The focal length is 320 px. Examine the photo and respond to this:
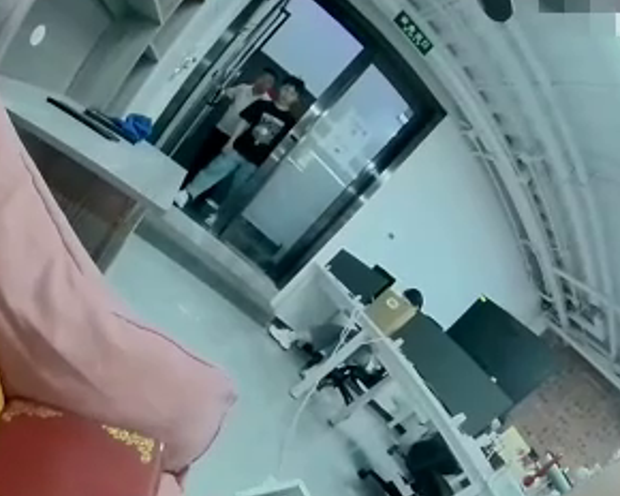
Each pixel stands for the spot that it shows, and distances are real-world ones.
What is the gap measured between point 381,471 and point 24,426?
2836 millimetres

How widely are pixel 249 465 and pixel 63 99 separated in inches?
59.89

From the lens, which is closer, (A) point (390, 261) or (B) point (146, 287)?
(B) point (146, 287)

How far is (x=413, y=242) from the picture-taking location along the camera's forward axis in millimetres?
3403

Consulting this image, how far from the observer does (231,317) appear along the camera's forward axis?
2.50 meters

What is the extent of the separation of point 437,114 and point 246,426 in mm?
3135

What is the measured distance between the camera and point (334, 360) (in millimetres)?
2281

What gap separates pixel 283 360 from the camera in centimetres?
259.9

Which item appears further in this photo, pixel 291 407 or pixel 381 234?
pixel 381 234

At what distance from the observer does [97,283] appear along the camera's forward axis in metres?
0.29

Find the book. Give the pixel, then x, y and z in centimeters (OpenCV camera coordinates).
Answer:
(39, 482), at (-22.1, 19.6, 16.0)

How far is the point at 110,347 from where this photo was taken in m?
0.26

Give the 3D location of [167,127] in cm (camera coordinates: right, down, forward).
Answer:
(-109.4, -106.8, 259.3)

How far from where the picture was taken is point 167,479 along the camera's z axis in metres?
0.32

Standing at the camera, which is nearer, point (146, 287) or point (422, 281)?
point (146, 287)

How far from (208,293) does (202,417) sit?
229.6cm

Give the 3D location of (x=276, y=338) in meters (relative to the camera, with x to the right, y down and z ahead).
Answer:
(-0.269, 0.801, 2.875)

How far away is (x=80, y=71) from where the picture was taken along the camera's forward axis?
78.4cm
